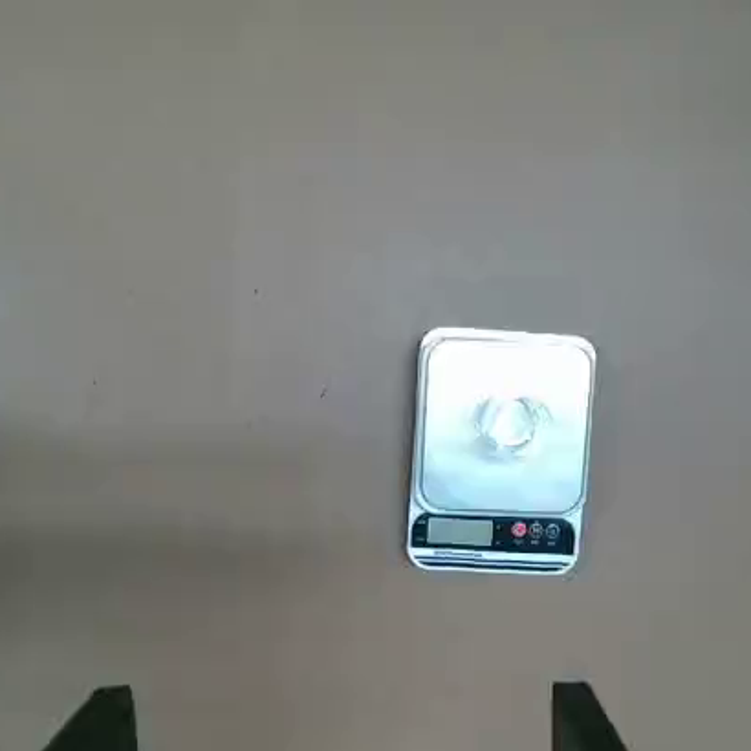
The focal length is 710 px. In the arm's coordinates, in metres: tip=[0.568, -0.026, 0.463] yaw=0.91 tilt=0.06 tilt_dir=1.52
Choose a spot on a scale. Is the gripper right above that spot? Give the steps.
Scale: pixel (502, 398)
Spot straight below the gripper: (356, 459)
Error right in the picture ≈ 0.119 m
Error up in the picture ≈ 0.051 m
Picture right, in the arm's axes = (cos(yaw), sin(yaw)) = (cos(0.91), sin(0.91)) = (0.614, 0.790)
Picture up, in the arm's axes = (-sin(yaw), cos(yaw)) = (-0.790, 0.614)
Move = error right × picture right + error up × picture up = 0.119 × (0.614, 0.790) + 0.051 × (-0.790, 0.614) = (0.033, 0.125) m
New position = tip + move = (0.568, -0.026) + (0.033, 0.125) = (0.601, 0.099) m
Length of the move = √(0.033² + 0.125²) = 0.129 m
Lined up (within 0.02 m)? 0.129 ≥ 0.02, so no
